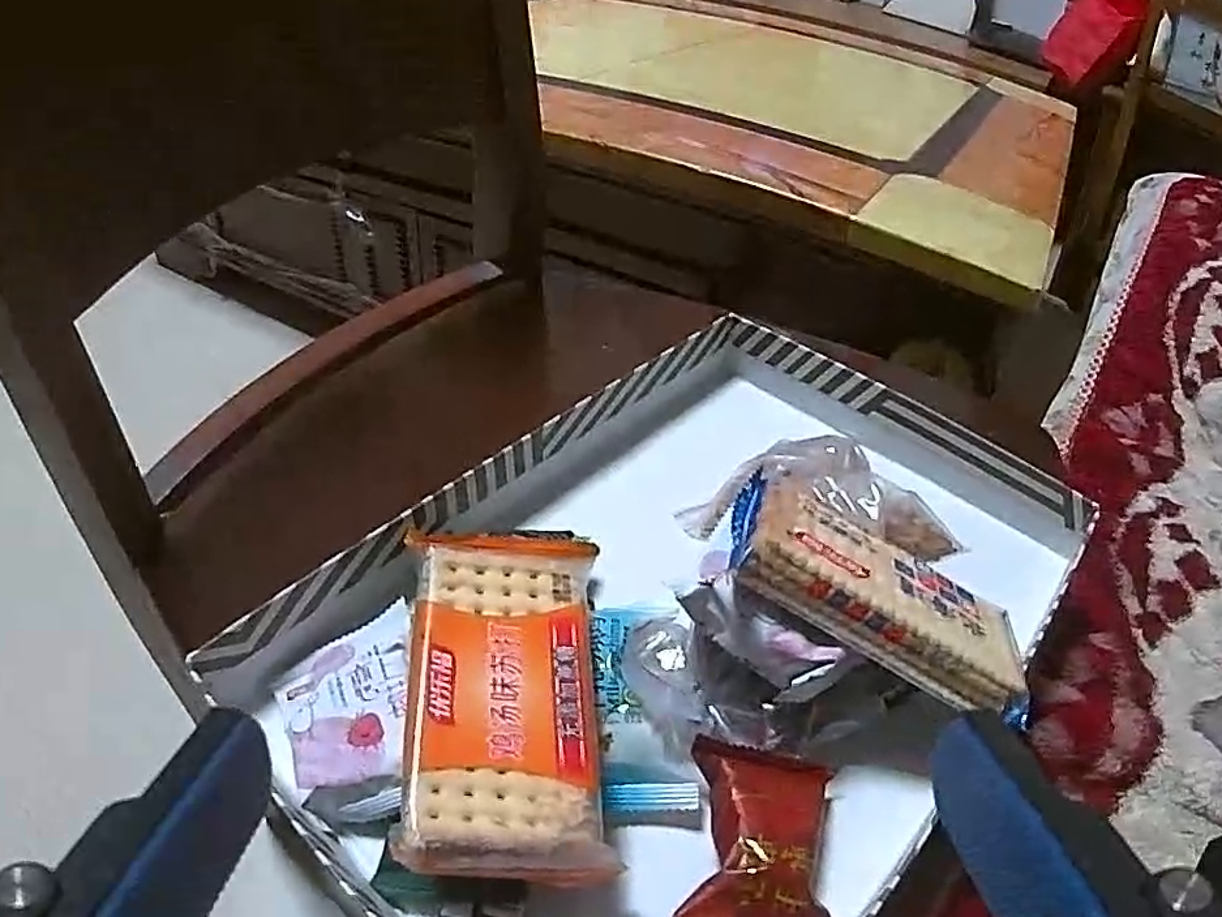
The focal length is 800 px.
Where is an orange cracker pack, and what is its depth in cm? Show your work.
Position in the image: (505, 772)
Edge pixels: (408, 710), (594, 710)
Span in the image = 594 - 408 = 186 px
Actual span ~ 5.6 cm
Distance = focal length * actual span / span in the image = 800 * 5.6 / 186 = 24.1 cm
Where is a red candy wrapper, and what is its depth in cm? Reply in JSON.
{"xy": [758, 901], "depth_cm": 21.1}
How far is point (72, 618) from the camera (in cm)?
80.6
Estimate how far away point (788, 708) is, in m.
0.258
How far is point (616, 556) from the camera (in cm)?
34.6
